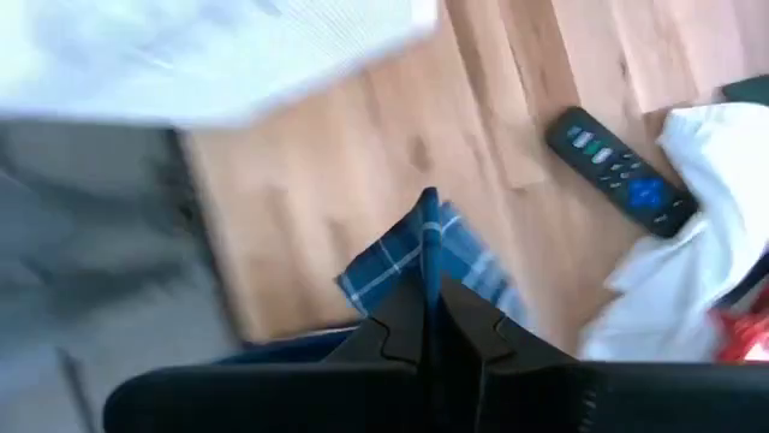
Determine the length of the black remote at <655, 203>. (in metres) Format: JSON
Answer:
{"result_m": 0.135}
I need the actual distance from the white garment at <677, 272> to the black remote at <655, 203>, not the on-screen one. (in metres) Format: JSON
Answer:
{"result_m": 0.058}
